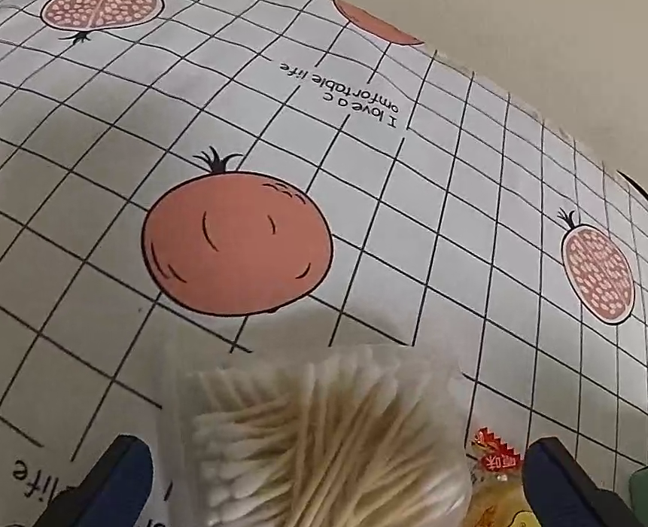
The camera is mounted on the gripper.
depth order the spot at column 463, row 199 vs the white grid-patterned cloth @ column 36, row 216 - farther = spot at column 463, row 199
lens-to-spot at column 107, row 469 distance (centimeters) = 8.4
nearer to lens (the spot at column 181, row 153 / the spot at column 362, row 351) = spot at column 362, row 351
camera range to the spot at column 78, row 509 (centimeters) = 7.0
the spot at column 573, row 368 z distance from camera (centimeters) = 18.7
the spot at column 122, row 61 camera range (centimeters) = 19.8
